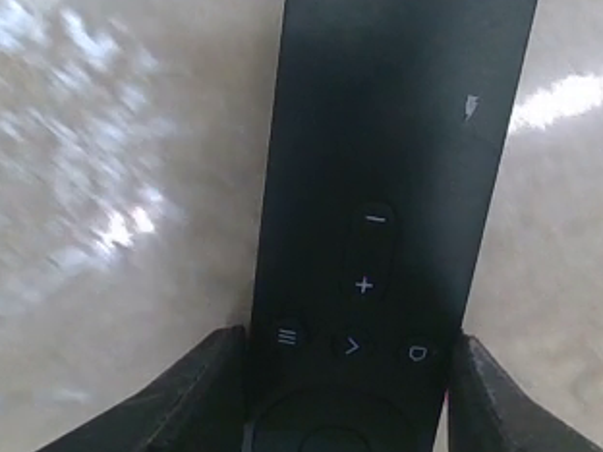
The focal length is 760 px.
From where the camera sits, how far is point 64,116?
13.4cm

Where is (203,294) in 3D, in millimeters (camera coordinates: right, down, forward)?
(-18, 13, 149)

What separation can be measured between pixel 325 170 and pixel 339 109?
1.1cm

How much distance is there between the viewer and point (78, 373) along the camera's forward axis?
157mm

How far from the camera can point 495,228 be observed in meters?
0.142

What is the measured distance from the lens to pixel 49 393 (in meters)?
0.159

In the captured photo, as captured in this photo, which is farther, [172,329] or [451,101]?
[172,329]

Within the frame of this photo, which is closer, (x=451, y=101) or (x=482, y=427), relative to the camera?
(x=482, y=427)

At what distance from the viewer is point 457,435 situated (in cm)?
12.6

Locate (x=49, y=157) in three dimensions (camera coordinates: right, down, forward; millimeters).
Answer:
(-44, -12, 137)

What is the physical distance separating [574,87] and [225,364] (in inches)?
3.05

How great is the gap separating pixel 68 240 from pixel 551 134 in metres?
0.091

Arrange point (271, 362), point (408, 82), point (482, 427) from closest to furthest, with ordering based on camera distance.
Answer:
point (482, 427)
point (408, 82)
point (271, 362)

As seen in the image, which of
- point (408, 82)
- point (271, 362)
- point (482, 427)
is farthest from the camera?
point (271, 362)

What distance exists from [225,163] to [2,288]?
0.050 meters

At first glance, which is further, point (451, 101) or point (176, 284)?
point (176, 284)

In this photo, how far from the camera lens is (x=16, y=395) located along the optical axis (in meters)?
0.159

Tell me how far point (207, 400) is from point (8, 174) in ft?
0.189

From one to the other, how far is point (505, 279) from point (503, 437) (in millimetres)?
61

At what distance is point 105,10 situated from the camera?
4.98 inches

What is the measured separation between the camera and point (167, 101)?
5.22 inches

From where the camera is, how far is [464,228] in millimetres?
130

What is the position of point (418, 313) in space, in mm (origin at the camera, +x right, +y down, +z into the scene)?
(22, 16, 137)
